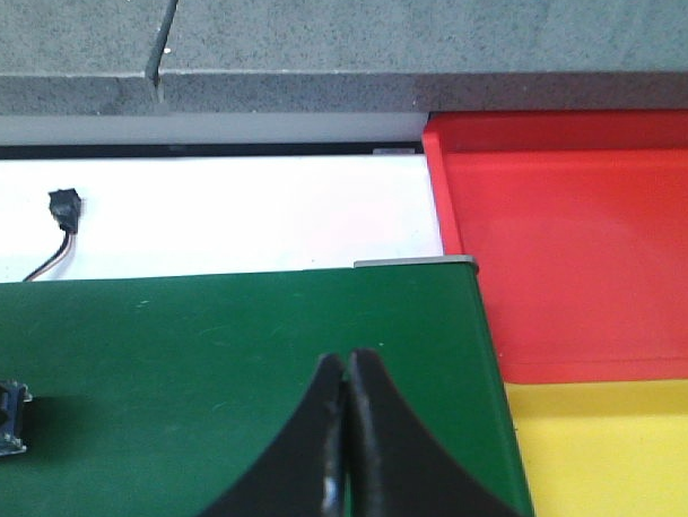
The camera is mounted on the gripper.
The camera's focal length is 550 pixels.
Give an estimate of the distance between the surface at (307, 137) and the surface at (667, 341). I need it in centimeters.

31.8 centimeters

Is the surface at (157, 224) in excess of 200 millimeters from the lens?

yes

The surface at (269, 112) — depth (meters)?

0.455 meters

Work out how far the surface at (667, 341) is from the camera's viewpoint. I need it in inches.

15.0 inches

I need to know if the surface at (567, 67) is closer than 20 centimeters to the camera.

no

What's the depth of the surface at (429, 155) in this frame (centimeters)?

44.6 centimeters

